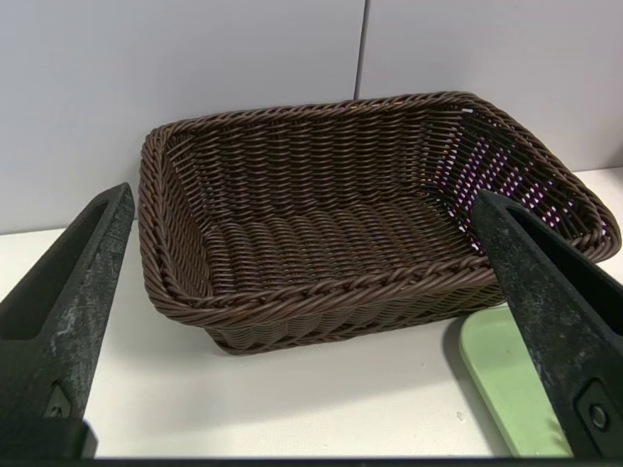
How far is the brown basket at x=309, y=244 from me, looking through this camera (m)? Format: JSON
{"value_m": 0.401}
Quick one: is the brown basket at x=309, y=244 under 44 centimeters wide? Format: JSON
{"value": true}
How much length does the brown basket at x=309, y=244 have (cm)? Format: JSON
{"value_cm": 29.7}
